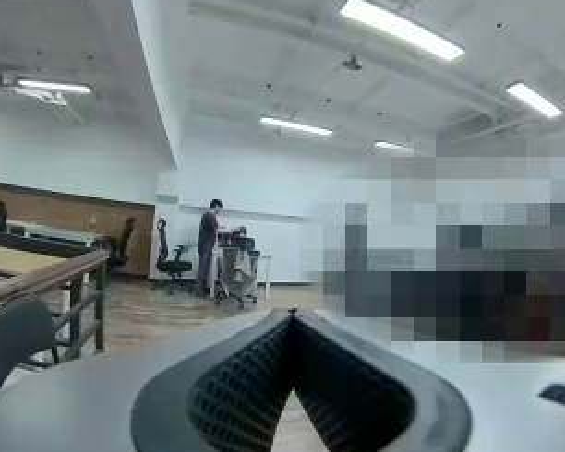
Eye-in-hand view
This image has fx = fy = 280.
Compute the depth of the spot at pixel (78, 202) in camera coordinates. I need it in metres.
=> Approximately 4.5 metres
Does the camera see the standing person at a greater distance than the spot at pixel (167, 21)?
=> Yes
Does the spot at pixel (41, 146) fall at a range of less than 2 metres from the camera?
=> No
